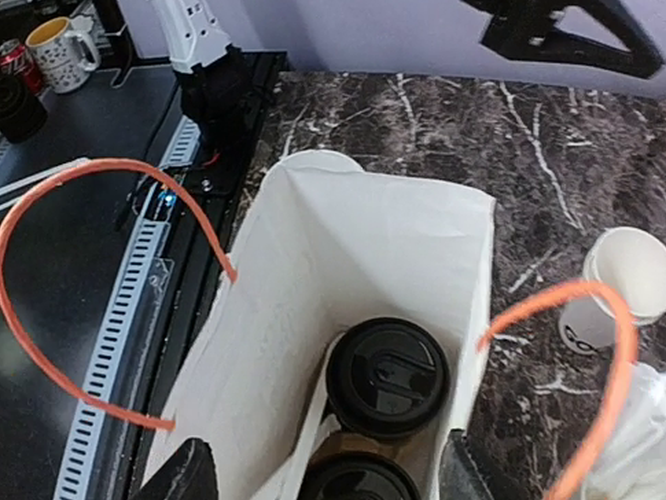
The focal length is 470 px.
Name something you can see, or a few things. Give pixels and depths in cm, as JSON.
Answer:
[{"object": "can", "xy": [8, 61], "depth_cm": 64.9}, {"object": "mug", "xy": [63, 51], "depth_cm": 66.6}]

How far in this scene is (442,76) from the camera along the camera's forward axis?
0.682 m

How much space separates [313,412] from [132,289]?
0.967 feet

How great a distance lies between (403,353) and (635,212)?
0.415 m

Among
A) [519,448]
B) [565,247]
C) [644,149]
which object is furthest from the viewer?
[644,149]

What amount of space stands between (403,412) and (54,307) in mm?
435

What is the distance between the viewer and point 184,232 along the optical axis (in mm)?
550

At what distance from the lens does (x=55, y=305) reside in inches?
19.82

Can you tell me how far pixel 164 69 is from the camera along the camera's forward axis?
0.741m

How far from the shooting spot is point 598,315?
1.193 feet

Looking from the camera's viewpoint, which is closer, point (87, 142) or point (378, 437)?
point (378, 437)

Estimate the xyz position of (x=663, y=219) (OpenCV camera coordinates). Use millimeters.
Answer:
(437, -35, 516)

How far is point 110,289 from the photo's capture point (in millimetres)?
513

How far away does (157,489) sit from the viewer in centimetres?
7.3

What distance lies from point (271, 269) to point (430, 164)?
39.0 cm

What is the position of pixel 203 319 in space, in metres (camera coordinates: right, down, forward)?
(-0.138, 0.075, 0.488)

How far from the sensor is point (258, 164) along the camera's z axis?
60.6 cm
